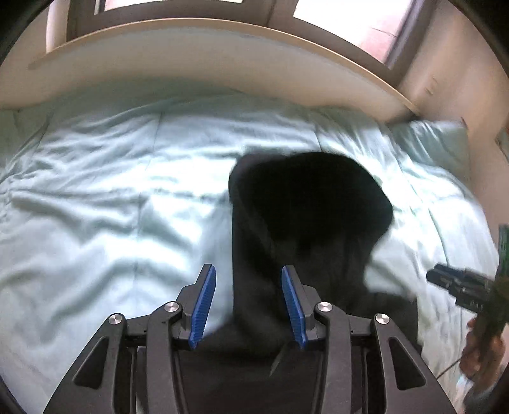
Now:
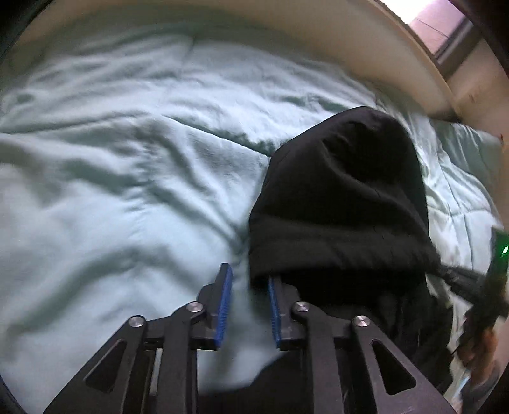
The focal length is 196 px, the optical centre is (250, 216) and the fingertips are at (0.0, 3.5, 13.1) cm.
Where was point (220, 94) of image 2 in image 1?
[180, 163]
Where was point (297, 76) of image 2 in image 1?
[236, 133]
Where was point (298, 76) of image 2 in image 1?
[237, 133]
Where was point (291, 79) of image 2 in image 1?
[231, 136]
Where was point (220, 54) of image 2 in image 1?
[179, 128]
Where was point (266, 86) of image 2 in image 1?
[212, 149]
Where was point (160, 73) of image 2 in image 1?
[140, 152]
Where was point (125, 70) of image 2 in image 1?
[118, 150]
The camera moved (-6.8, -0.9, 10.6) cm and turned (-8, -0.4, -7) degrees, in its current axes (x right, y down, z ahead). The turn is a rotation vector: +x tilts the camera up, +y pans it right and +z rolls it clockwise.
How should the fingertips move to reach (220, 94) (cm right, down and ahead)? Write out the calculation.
In image 1: (180, 163)
Lens distortion: too large to triangulate
Depth ≈ 17.1 cm
Right of the camera ≈ -3.1 cm
Down from the camera ≈ -12.5 cm
Offset = (right, down, depth) − fingertips = (-3.1, -12.5, 17.1) − (0.0, 3.5, 13.1) = (-3.1, -16.0, 4.0) cm
Between the fingers? no
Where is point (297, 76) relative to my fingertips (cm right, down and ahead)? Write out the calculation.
In image 1: (236, 133)
Lens distortion: too large to triangulate
Depth ≈ 22.8 cm
Right of the camera ≈ 6.8 cm
Down from the camera ≈ -20.4 cm
Offset = (right, down, depth) − fingertips = (6.8, -20.4, 22.8) − (0.0, 3.5, 13.1) = (6.8, -23.9, 9.7) cm
Between the fingers? no
